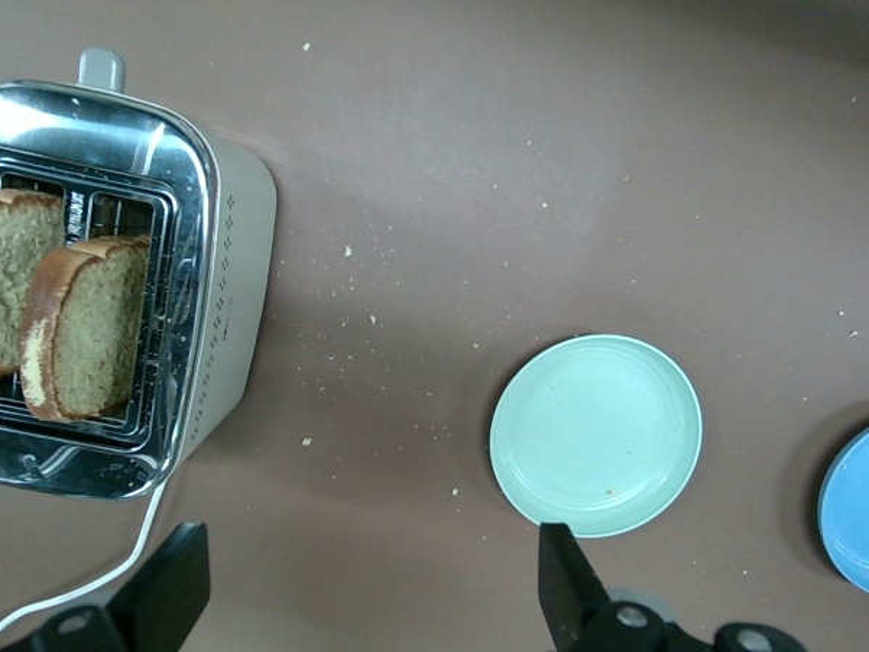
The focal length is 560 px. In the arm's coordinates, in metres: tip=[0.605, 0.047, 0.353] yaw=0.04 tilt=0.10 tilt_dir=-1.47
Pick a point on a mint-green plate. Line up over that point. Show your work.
Mint-green plate: at (597, 424)
Where the gripper would land: (397, 316)
Gap right in the picture ≈ 0.189 m
Gap up in the picture ≈ -0.107 m
Picture right, in the arm's axes = (cos(yaw), sin(yaw)) = (cos(0.04), sin(0.04)) = (0.999, 0.040)
Picture up, in the arm's axes = (-sin(yaw), cos(yaw)) = (-0.040, 0.999)
Move = gap right · picture right + gap up · picture up = 0.189 · (0.999, 0.040) + (-0.107) · (-0.040, 0.999) = (0.193, -0.099) m
Target = tip + move = (0.605, 0.047) + (0.193, -0.099) = (0.798, -0.052) m
Distance to move = √(0.193² + (-0.099)²) = 0.217 m
Lined up to begin with (within 0.02 m)? 0.217 ≥ 0.02, so no
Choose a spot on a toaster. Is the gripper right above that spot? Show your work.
Toaster: at (132, 168)
Where the gripper would land: (397, 316)
Gap right in the picture ≈ -0.144 m
Gap up in the picture ≈ 0.121 m
Picture right, in the arm's axes = (cos(yaw), sin(yaw)) = (cos(0.04), sin(0.04)) = (0.999, 0.040)
Picture up, in the arm's axes = (-sin(yaw), cos(yaw)) = (-0.040, 0.999)
Move = gap right · picture right + gap up · picture up = -0.144 · (0.999, 0.040) + 0.121 · (-0.040, 0.999) = (-0.149, 0.115) m
Target = tip + move = (0.605, 0.047) + (-0.149, 0.115) = (0.456, 0.162) m
Distance to move = √((-0.149)² + 0.115²) = 0.188 m
Lined up (within 0.02 m)? 0.188 ≥ 0.02, so no
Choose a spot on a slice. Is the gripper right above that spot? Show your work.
Slice: at (80, 330)
Where the gripper would land: (397, 316)
Gap right in the picture ≈ -0.170 m
Gap up in the picture ≈ 0.033 m (measured in the arm's xy plane; from this camera angle, the point appears below the landing spot)
Picture right, in the arm's axes = (cos(yaw), sin(yaw)) = (cos(0.04), sin(0.04)) = (0.999, 0.040)
Picture up, in the arm's axes = (-sin(yaw), cos(yaw)) = (-0.040, 0.999)
Move = gap right · picture right + gap up · picture up = -0.170 · (0.999, 0.040) + 0.033 · (-0.040, 0.999) = (-0.171, 0.026) m
Target = tip + move = (0.605, 0.047) + (-0.171, 0.026) = (0.434, 0.073) m
Distance to move = √((-0.171)² + 0.026²) = 0.173 m
Lined up (within 0.02 m)? 0.173 ≥ 0.02, so no
